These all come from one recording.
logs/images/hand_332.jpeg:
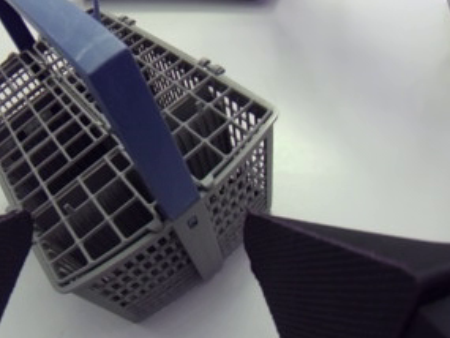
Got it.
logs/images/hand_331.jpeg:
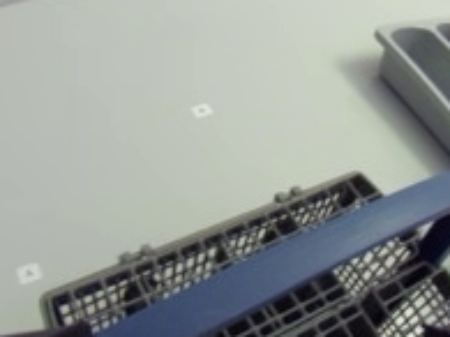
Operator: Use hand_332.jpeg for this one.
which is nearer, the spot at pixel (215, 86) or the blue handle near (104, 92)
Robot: blue handle near (104, 92)
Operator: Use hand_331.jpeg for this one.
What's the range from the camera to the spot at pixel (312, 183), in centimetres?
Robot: 48.3
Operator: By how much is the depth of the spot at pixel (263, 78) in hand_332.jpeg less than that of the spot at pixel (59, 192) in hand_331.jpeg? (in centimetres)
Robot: 6.2
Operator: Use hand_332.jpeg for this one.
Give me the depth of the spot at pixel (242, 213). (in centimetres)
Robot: 24.4
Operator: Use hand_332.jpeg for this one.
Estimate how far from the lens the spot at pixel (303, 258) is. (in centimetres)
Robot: 7.3
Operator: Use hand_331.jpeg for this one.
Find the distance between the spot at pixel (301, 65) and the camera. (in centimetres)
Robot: 59.3
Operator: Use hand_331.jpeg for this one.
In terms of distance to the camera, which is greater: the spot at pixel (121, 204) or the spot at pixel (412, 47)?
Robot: spot at pixel (412, 47)
